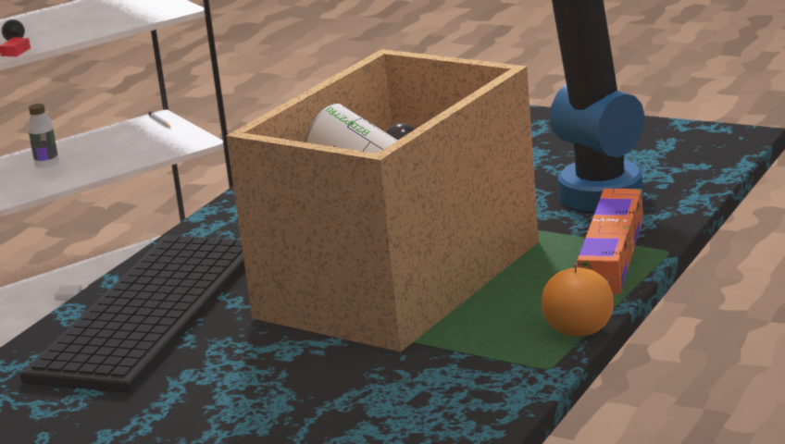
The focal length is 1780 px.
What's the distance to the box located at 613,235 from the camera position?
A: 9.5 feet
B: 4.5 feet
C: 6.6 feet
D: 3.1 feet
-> C
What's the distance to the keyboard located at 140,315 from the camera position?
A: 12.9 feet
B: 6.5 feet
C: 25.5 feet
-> B
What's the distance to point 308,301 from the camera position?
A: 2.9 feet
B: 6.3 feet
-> B
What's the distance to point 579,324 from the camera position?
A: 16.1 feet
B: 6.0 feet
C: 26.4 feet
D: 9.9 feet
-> B
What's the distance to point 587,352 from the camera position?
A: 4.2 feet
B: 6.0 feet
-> B
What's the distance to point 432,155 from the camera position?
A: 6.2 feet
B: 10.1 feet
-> A
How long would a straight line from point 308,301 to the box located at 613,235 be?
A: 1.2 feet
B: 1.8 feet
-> A
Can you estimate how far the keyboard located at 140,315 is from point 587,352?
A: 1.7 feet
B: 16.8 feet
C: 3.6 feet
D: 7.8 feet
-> A
